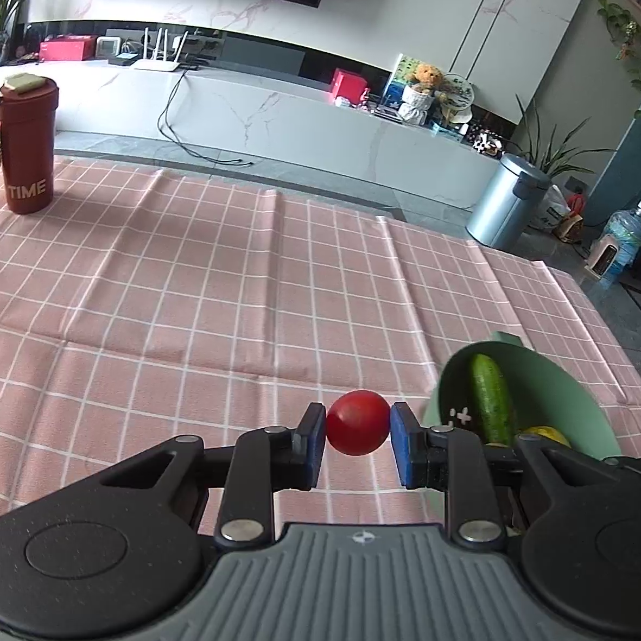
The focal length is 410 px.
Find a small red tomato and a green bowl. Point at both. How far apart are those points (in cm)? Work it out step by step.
Small red tomato: pixel (358, 422), depth ≈ 14.8 cm
Green bowl: pixel (578, 388), depth ≈ 34.0 cm
Difference across the image ≈ 20.7 cm
Depth difference = 34.0 − 14.8 = 19.2 cm
Total distance = √(difference across the image² + depth difference²) = √(20.7² + 19.2²) = 28.2 cm
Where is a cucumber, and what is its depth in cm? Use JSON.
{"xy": [491, 399], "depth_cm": 30.4}
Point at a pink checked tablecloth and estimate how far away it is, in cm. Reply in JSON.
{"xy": [171, 291], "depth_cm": 35.9}
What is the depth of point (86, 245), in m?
0.36
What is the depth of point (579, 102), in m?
1.80
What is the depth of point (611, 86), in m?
1.73
